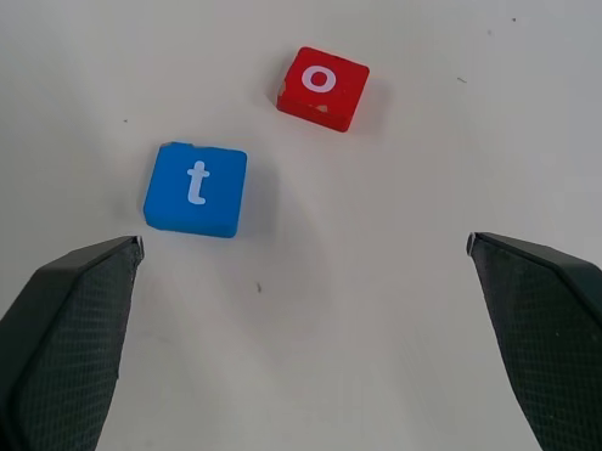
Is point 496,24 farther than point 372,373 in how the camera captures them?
Yes

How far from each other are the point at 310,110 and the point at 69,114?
9.7cm

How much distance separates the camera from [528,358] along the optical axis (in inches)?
3.25

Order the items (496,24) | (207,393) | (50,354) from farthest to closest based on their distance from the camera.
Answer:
(496,24)
(207,393)
(50,354)

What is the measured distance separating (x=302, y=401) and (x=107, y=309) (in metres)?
0.091

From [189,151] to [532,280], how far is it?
12.6 centimetres

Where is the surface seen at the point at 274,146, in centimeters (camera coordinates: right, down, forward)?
(-1.1, -3.2, 19.3)

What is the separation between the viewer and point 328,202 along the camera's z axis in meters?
0.186

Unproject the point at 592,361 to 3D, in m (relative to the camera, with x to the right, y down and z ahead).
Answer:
(0.040, 0.019, 0.067)

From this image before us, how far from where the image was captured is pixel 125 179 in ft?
0.587

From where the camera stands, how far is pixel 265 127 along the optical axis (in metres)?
0.196

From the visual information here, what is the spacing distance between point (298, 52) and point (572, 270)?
0.152 m

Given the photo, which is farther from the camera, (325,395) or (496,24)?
(496,24)

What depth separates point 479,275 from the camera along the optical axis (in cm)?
10.4

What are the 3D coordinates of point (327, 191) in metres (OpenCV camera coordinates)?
(0.010, -0.013, 0.187)

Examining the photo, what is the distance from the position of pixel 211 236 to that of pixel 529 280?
0.115 meters

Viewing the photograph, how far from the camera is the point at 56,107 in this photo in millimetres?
188

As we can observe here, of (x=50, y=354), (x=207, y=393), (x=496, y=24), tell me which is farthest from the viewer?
(x=496, y=24)

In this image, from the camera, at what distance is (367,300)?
173 millimetres

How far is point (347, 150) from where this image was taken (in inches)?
7.73

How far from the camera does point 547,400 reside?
77 millimetres

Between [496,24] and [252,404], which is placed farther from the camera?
[496,24]

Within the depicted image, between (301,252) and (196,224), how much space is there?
0.039 metres
